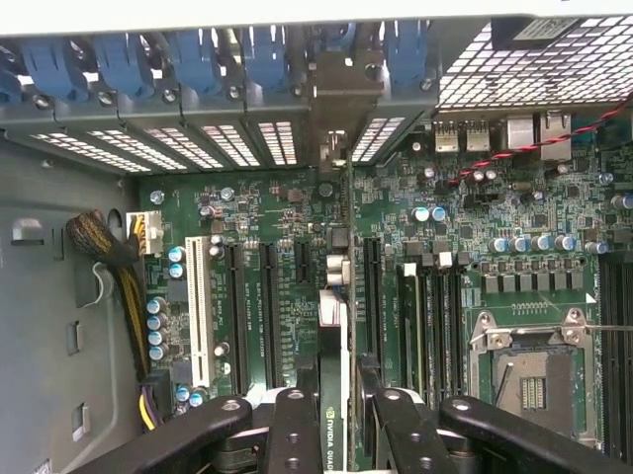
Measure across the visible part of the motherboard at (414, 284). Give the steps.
Real size ≈ 27.6 cm
Endpoints: (146, 284), (601, 284)
Size in the image = 601 − 146 = 455 px
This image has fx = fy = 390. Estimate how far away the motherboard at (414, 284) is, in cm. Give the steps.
Depth = focal length × real size ÷ size in the image = 390 × 27.6 ÷ 455 = 23.7 cm
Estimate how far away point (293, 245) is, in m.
0.233
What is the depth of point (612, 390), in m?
0.235
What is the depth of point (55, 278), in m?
0.163
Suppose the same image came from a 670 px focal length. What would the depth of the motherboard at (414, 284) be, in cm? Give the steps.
Depth = focal length × real size ÷ size in the image = 670 × 27.6 ÷ 455 = 40.6 cm
